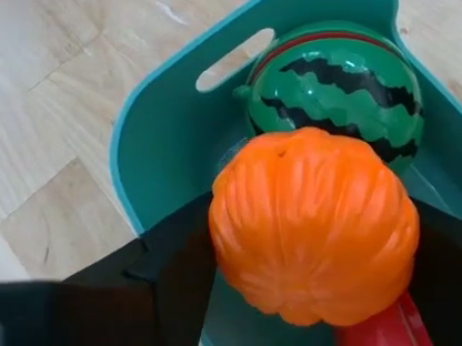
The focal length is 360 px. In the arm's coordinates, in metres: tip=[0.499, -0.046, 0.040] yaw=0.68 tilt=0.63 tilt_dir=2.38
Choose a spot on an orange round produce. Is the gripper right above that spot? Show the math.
Orange round produce: at (314, 230)
Where the gripper would land: (310, 212)
Gap right in the picture: about 0.002 m
Gap up in the picture: about -0.008 m
Picture right, in the arm's axes = (cos(yaw), sin(yaw)) = (cos(0.68), sin(0.68)) = (0.778, 0.629)
Picture up, in the arm's axes = (-sin(yaw), cos(yaw)) = (-0.629, 0.778)
Move = gap right * picture right + gap up * picture up = 0.002 * (0.778, 0.629) + (-0.008) * (-0.629, 0.778) = (0.007, -0.005) m
Target = tip + move = (0.499, -0.046) + (0.007, -0.005) = (0.506, -0.051) m
Length of the move = sqrt(0.007^2 + (-0.005)^2) = 0.009 m
Lined up (within 0.02 m)? 0.009 < 0.02, so yes
